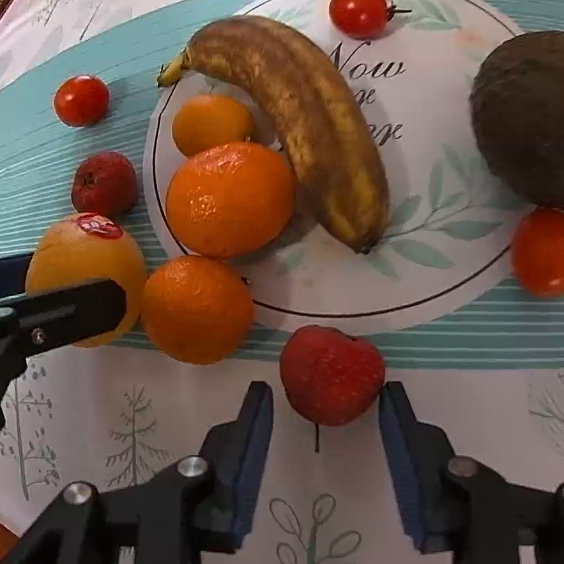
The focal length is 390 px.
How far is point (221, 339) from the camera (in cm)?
12.4
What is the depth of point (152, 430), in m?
0.150
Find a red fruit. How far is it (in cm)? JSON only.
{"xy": [332, 374], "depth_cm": 11.0}
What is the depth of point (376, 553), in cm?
12.2
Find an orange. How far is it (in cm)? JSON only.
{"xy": [197, 304], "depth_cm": 12.0}
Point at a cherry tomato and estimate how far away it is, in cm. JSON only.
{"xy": [548, 244], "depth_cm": 10.9}
